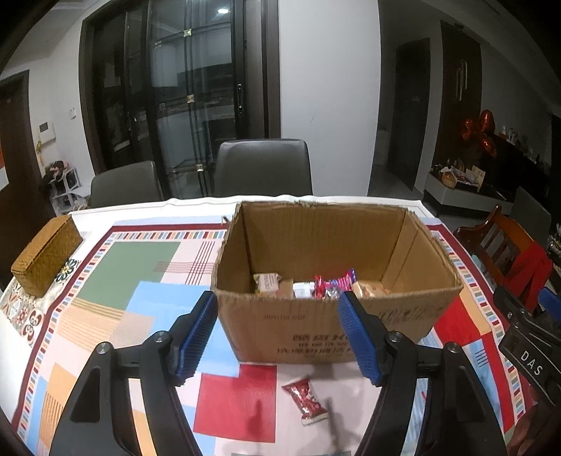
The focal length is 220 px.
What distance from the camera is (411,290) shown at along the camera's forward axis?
0.240 metres

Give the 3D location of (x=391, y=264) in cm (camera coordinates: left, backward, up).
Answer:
(-17.7, -30.2, -4.0)

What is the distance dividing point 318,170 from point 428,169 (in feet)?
5.482

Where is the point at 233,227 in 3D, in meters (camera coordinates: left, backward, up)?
(0.048, -0.228, 0.012)

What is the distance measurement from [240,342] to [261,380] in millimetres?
74

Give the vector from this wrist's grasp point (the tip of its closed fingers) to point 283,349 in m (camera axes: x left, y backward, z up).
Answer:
(-0.006, -0.074, -0.081)

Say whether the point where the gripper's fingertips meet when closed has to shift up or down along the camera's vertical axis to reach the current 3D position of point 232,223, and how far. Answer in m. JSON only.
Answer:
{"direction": "up", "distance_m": 0.051}

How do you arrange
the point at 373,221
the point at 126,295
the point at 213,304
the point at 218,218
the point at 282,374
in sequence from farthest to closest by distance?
the point at 218,218
the point at 126,295
the point at 373,221
the point at 282,374
the point at 213,304

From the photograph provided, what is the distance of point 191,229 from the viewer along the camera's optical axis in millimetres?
489

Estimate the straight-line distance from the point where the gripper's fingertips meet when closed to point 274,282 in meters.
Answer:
0.176

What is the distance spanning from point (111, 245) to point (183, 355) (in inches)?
21.82

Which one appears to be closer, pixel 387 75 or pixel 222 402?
pixel 222 402

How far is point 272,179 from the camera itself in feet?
2.690

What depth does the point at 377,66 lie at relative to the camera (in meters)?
0.846

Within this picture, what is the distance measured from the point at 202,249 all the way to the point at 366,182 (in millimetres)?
1228

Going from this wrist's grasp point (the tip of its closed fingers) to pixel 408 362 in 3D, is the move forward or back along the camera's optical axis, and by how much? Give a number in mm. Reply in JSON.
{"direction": "back", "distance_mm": 74}

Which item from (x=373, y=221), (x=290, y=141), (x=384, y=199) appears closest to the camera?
(x=373, y=221)

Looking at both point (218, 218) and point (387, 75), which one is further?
point (387, 75)

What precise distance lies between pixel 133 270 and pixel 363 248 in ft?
1.427

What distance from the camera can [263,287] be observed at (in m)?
0.292

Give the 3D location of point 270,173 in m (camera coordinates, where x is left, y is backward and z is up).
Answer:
(0.029, -0.815, 0.254)

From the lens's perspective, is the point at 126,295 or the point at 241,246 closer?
the point at 241,246

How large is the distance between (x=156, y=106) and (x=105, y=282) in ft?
4.461

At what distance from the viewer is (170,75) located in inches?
38.91

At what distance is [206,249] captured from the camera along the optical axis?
42.8 centimetres

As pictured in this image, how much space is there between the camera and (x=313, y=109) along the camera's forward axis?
1.057 m

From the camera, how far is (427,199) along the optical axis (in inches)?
80.14
